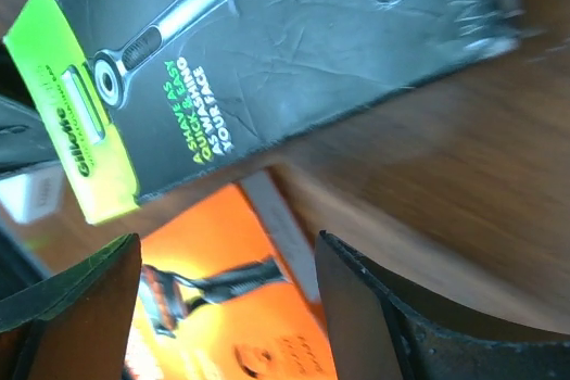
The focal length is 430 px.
Where along the depth axis is the orange pack at column 224, row 329, counting from the camera? In centimeters, please. No need to be exact.
22cm
am I lined up on the orange pack at column 224, row 329 to within 4cm
(Y/N)
N
